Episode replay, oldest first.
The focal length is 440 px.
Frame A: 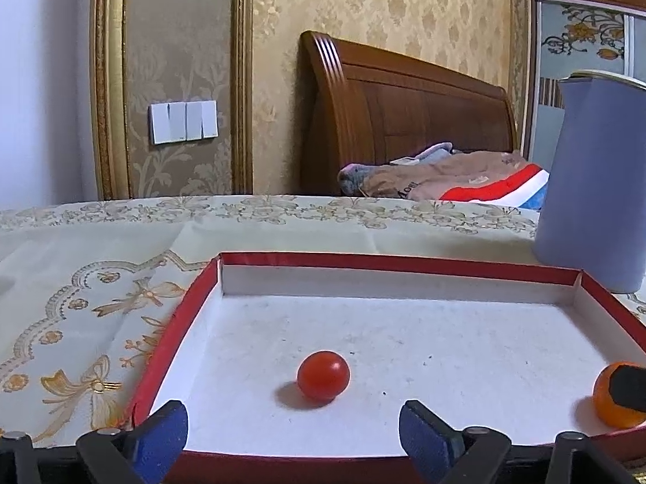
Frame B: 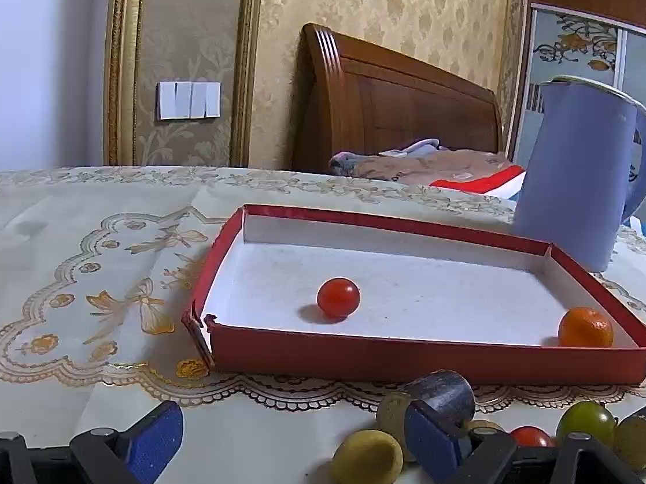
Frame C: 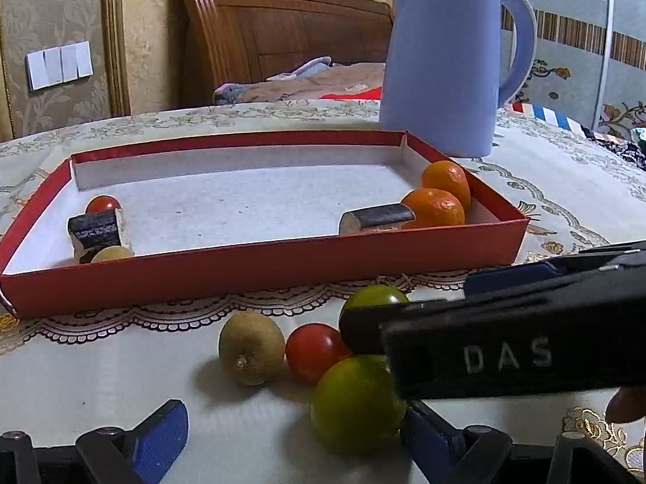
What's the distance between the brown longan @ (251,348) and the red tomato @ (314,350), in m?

0.025 meters.

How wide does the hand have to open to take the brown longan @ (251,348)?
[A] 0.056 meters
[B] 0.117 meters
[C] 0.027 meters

[C] 0.027 meters

